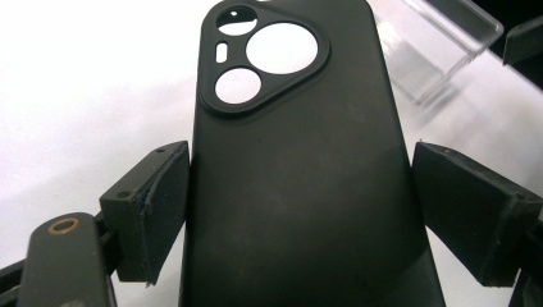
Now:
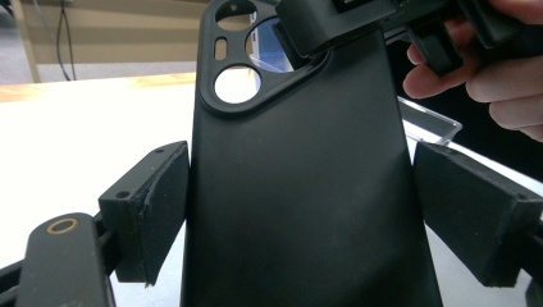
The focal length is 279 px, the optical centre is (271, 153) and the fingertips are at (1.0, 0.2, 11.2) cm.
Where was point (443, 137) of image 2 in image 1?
[480, 44]
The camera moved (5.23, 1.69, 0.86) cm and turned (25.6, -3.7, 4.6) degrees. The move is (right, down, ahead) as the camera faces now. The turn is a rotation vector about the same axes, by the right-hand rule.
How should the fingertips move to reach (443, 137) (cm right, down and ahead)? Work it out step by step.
Same point in image 1: (480, 44)
Lens distortion: small
Without the rotation = (480, 44) rotated by (-25.6, 3.7, -4.6) degrees = (487, 155)
Parallax in x = 487 − 443 = 44 px
Pixels from centre = 487 − 271 = 216 px
Depth = (focal length × move right − pixels from centre × move ahead) / parallax = (279 × 5.23 − 216 × 0.86) / 44 = (1459.17 − 185.76) / 44 = 1273.41 / 44 = 28.9 cm
Right of the camera ≈ 18.0 cm
Down from the camera ≈ -1.7 cm
Offset = (right, down, depth) − fingertips = (18.0, -1.7, 28.9) − (1.0, 0.2, 11.2) = (17.0, -1.9, 17.7) cm
Is that point where the fingertips would close? no
